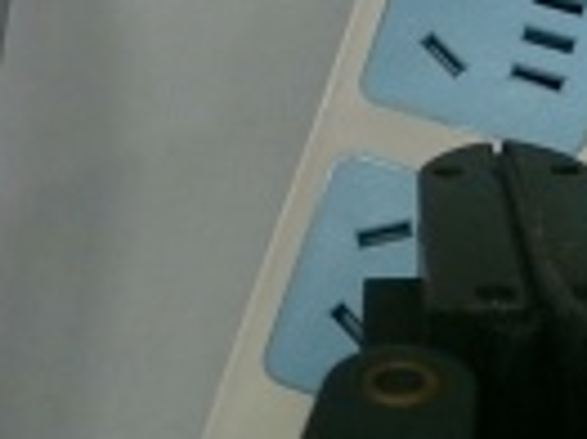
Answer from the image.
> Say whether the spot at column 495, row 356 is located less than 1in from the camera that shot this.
no
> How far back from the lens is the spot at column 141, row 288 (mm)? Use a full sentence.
In this image, the depth of the spot at column 141, row 288 is roughly 176mm.
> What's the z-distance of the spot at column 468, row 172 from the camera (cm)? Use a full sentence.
The distance from the camera to the spot at column 468, row 172 is 10.8cm.
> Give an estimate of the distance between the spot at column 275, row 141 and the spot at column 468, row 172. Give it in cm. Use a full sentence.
The direct distance between the spot at column 275, row 141 and the spot at column 468, row 172 works out to 7.4cm.
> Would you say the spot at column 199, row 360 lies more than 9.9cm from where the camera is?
yes
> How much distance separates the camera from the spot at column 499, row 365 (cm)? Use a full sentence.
From where the picture was taken, the spot at column 499, row 365 is about 7.8cm away.
